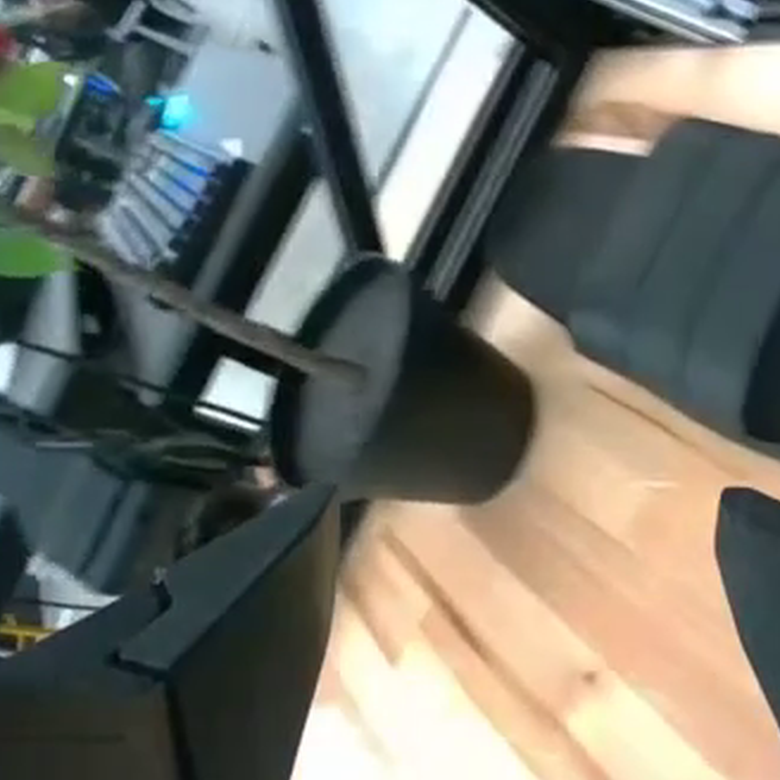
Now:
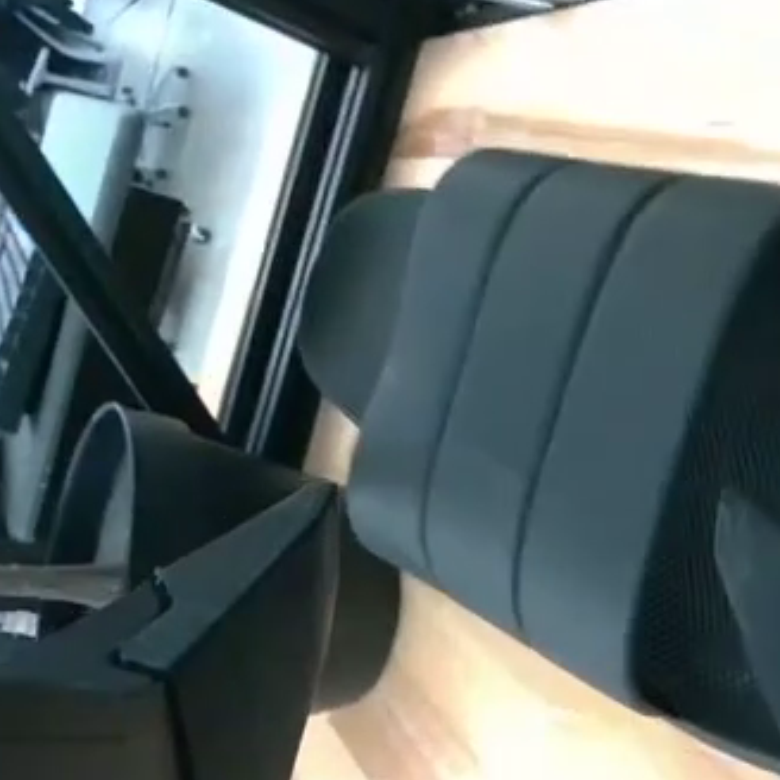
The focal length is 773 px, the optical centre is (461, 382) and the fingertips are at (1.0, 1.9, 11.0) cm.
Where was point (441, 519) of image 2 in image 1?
[635, 331]
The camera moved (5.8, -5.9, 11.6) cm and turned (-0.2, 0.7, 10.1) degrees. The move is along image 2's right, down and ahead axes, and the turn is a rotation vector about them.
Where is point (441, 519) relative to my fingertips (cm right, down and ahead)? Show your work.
Match in image 1: (635, 331)
Lens distortion: small
Corrected for the turn = (635, 331) rotated by (0.2, -0.7, -10.1) degrees = (613, 300)
Disparity in y = 300 - 519 = -219 px
Pixels from centre = 300 - 382 = -82 px
Depth = (focal length * move down - pixels from centre * move ahead) / disparity = (773 * (-5.9) - (-82) * 11.6) / (-219) = (-4560.7 - (-951.2)) / (-219) = -3609.5 / (-219) = 16.5 cm
Right of the camera = (x - centre x) * depth / focal length = (441 - 461) * 16.5 / 773 = -0.4 cm
Down from the camera = (y - centre y) * depth / focal length = (519 - 382) * 16.5 / 773 = 2.9 cm
Offset = (right, down, depth) - fingertips = (-0.4, 2.9, 16.5) - (1.0, 1.9, 11.0) = (-1.4, 1.0, 5.5) cm
Between the fingers? no
